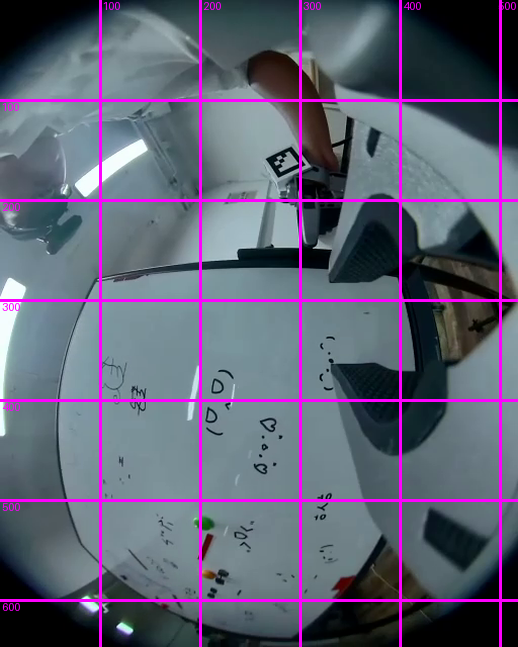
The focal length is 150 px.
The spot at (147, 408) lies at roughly 8.9in from the camera.
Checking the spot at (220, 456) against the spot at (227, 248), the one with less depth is the spot at (220, 456).
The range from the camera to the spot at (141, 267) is 72.4in.
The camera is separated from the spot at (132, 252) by 64.8in.
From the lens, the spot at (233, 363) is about 9.2in away.
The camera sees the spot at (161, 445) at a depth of 7.9in.
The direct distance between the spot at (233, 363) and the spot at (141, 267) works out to 97.0in.
